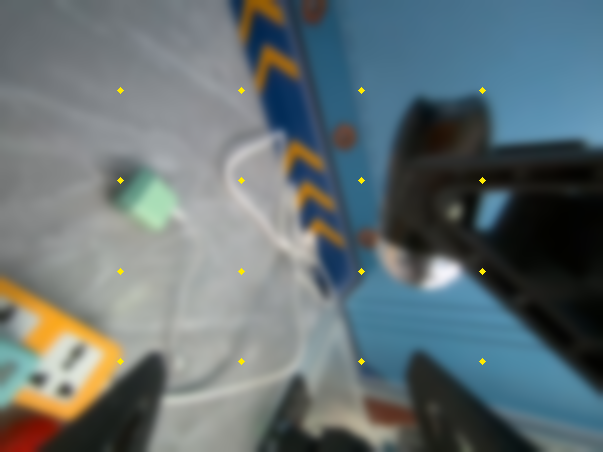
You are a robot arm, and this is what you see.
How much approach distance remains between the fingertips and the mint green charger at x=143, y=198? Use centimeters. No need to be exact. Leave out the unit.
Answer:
16
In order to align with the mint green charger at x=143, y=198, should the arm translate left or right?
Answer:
left
